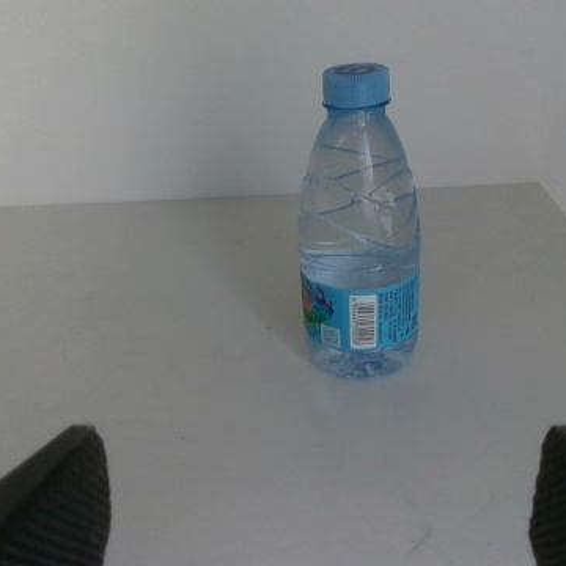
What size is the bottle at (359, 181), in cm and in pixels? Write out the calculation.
Physical size ~ 16.8 cm
Edges: (359, 63), (359, 378)
Size in the image = 378 - 63 = 315 px
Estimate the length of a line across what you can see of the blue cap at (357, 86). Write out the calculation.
Physical size ~ 3.0 cm
Edges: (323, 86), (389, 86)
Size in the image = 389 - 323 = 66 px
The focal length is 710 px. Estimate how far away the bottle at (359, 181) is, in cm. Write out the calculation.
Depth = focal length * physical size / size in the image = 710 * 16.8 / 315 = 37.9 cm
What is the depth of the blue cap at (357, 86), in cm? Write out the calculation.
Depth = focal length * physical size / size in the image = 710 * 3.0 / 66 = 32.3 cm
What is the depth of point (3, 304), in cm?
50.2
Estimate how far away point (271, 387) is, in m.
0.40
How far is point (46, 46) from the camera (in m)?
0.58
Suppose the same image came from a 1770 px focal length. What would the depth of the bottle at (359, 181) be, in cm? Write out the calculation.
Depth = focal length * physical size / size in the image = 1770 * 16.8 / 315 = 94.4 cm
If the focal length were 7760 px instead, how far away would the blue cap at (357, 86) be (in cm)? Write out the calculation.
Depth = focal length * physical size / size in the image = 7760 * 3.0 / 66 = 352.7 cm
